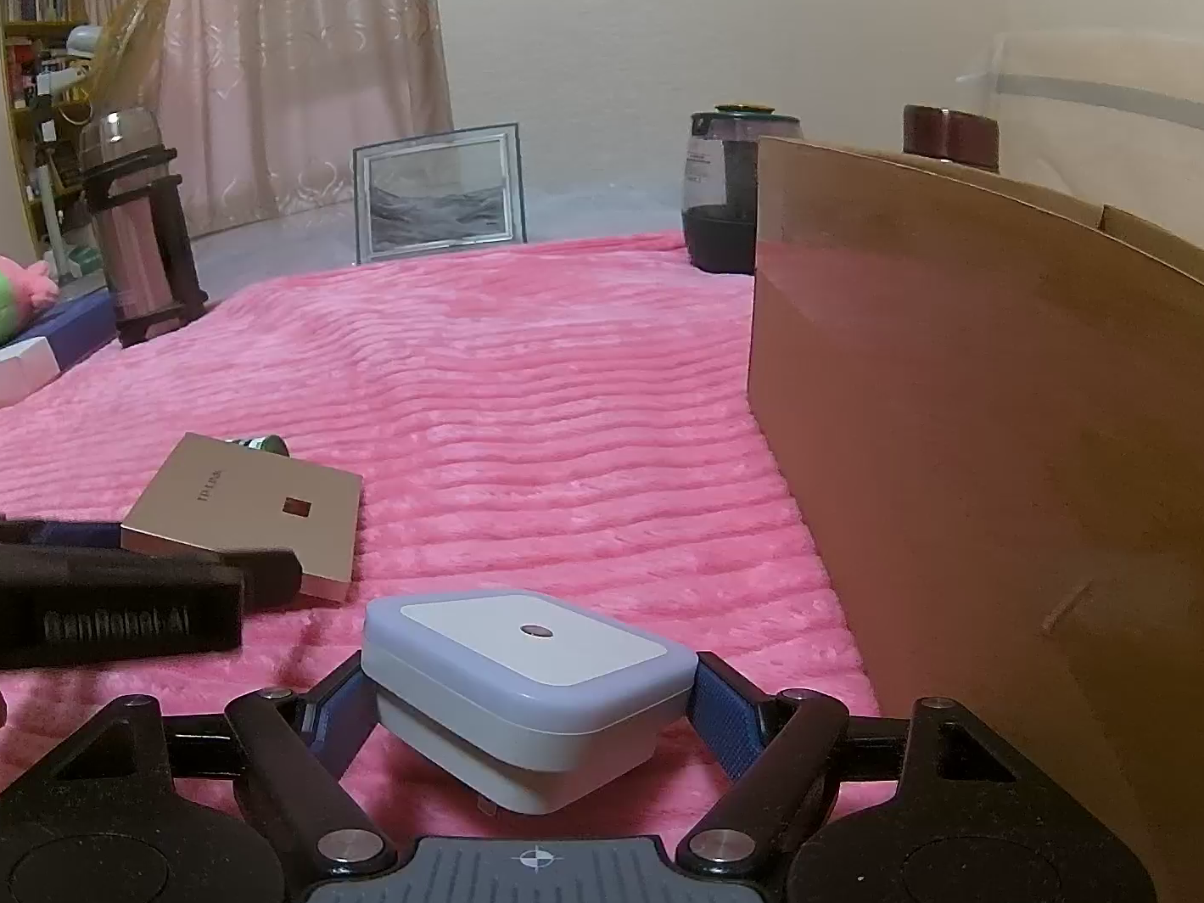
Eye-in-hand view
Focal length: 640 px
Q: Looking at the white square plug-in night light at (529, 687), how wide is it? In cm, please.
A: It measures about 6.0 centimetres.
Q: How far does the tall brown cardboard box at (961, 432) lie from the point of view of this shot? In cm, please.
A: Somewhere near 10.3 centimetres.
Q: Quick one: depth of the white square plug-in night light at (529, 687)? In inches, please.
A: Looks like 3.9 inches.
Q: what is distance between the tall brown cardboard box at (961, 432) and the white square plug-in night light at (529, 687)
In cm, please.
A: Roughly 9.4 centimetres.
